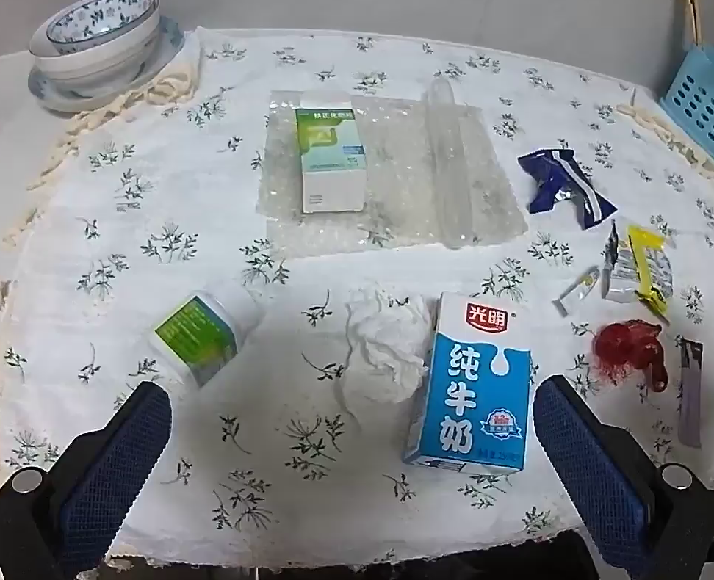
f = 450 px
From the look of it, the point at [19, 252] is thirty-one centimetres from the camera.
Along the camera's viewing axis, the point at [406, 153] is forty-one centimetres out.
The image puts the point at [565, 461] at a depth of nine centimetres.
